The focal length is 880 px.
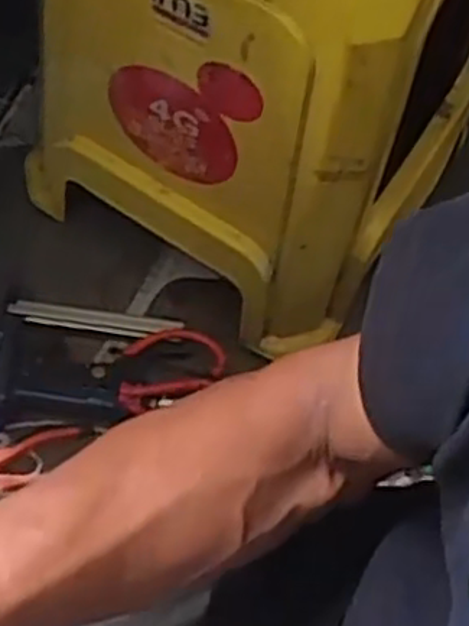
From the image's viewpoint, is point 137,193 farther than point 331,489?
Yes

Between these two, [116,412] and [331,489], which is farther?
[116,412]

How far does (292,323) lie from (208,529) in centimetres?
46.0

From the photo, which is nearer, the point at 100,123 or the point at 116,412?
the point at 100,123

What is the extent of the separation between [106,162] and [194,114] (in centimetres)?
13.9

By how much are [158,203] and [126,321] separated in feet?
0.479

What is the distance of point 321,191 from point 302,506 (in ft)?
0.944

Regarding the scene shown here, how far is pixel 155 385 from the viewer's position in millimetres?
829

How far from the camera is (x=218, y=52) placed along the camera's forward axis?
573 millimetres

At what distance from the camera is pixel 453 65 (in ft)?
2.577

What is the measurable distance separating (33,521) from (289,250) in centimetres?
41.2

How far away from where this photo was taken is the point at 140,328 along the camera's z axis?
34.00 inches

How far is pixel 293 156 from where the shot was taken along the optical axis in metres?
0.624

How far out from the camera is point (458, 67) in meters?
0.793

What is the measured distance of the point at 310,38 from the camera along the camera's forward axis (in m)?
0.523

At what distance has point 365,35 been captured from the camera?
51.4 cm

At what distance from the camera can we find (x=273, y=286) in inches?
30.87

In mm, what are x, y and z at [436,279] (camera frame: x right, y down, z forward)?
(83, -15, 377)

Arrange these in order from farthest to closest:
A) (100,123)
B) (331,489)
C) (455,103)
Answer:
(455,103), (100,123), (331,489)

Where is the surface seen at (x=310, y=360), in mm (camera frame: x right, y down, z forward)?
(35, 22, 427)

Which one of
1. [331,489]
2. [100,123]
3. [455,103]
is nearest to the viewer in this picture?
[331,489]

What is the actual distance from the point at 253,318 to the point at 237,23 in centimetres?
34.3

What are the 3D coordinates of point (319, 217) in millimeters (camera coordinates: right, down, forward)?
(65, -75, 688)
